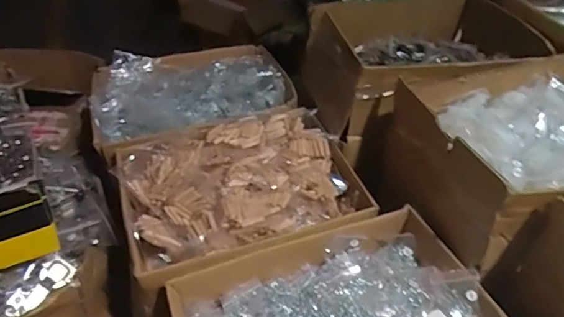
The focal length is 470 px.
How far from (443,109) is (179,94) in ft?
1.367

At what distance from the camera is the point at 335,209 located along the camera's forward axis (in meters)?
0.649

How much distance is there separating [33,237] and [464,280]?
48.0 cm

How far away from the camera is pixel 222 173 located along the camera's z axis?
25.24 inches

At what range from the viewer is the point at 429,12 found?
836 millimetres

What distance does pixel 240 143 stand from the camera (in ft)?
2.173

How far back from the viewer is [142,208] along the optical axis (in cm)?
64.6

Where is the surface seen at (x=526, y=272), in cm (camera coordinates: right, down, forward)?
(26.3, 12.3, 50.5)

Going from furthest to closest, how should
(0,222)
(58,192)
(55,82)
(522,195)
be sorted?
(55,82), (58,192), (0,222), (522,195)

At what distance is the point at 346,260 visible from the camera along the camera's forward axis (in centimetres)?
57.5

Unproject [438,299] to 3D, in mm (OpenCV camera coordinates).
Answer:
(173, 155, 516)

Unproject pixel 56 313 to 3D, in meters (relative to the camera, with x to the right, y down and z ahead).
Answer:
(-0.278, 0.191, 0.578)

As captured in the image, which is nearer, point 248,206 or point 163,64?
point 248,206

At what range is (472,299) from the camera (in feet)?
1.624

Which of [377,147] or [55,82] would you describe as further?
[55,82]

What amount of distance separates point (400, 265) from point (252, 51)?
0.496 m

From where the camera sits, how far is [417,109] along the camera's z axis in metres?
0.591

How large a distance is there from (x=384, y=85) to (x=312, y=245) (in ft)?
0.787

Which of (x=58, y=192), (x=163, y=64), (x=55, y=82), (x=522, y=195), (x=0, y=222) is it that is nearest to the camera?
(x=522, y=195)

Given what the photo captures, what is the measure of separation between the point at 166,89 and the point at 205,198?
0.918 feet

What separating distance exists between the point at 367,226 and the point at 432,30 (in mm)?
452

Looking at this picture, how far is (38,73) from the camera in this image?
3.104 ft

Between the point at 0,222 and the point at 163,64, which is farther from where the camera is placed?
the point at 163,64
